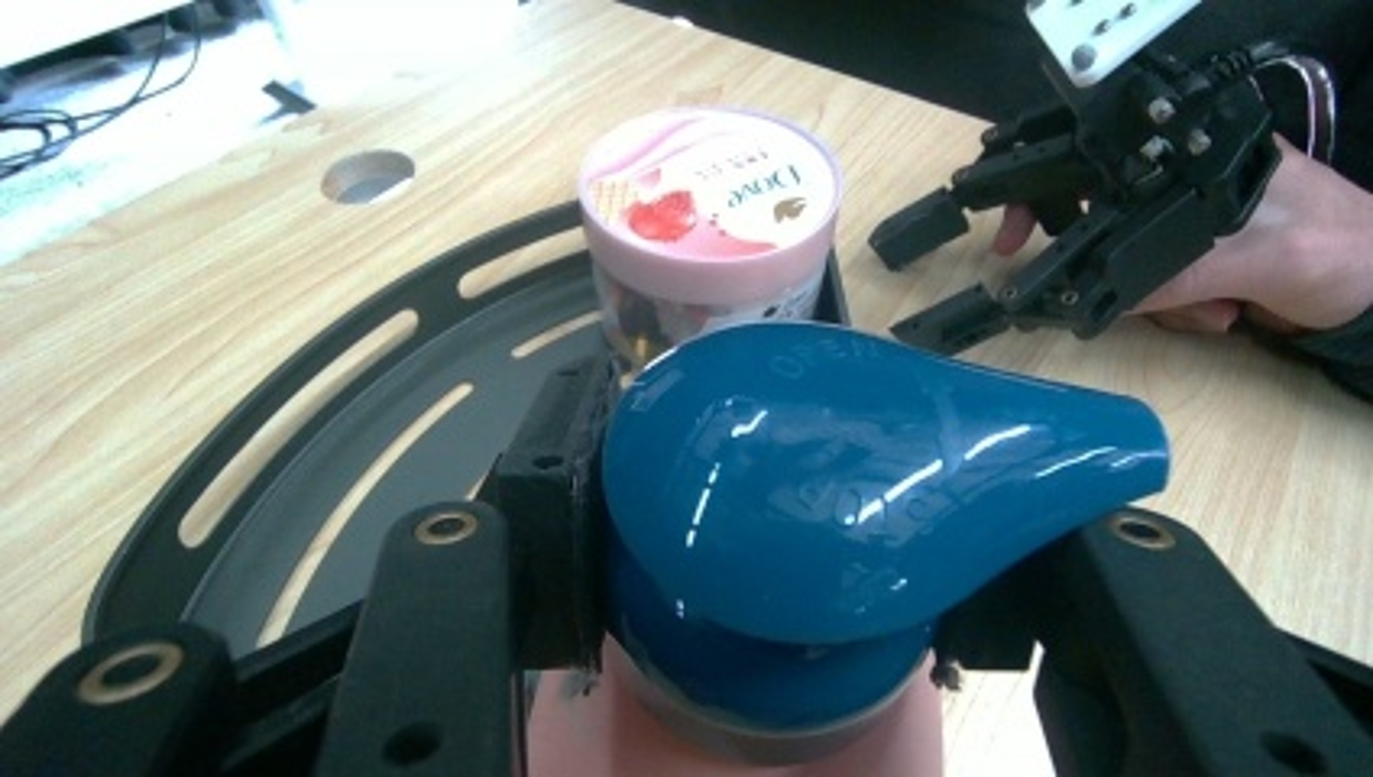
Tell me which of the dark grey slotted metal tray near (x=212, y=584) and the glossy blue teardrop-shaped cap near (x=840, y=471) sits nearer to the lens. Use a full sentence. Between the dark grey slotted metal tray near (x=212, y=584) and the glossy blue teardrop-shaped cap near (x=840, y=471), the one more in the foreground is the glossy blue teardrop-shaped cap.
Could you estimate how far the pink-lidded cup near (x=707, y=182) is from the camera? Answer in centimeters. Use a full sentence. The range from the camera to the pink-lidded cup near (x=707, y=182) is 25.4 cm.
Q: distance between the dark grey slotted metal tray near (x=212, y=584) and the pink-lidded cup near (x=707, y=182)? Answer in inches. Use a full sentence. The direct distance between the dark grey slotted metal tray near (x=212, y=584) and the pink-lidded cup near (x=707, y=182) works out to 8.5 in.
